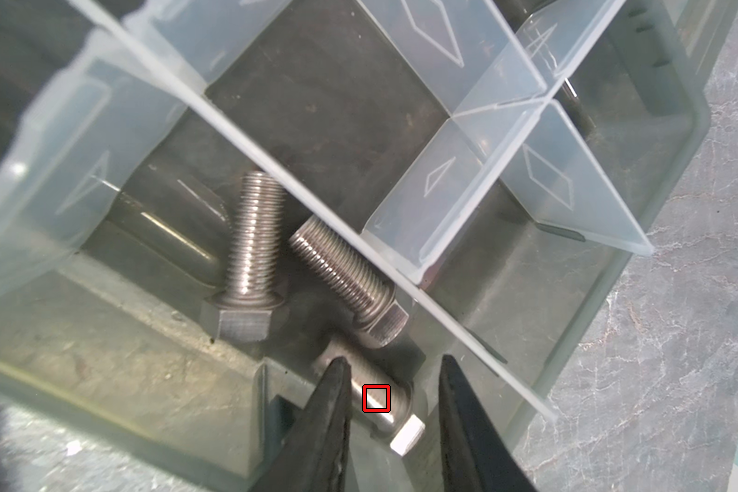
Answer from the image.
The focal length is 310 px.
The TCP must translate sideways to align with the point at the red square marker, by 0.6 cm left.
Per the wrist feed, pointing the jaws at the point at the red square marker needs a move down.
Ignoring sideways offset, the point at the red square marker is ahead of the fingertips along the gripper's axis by 1.5 cm.
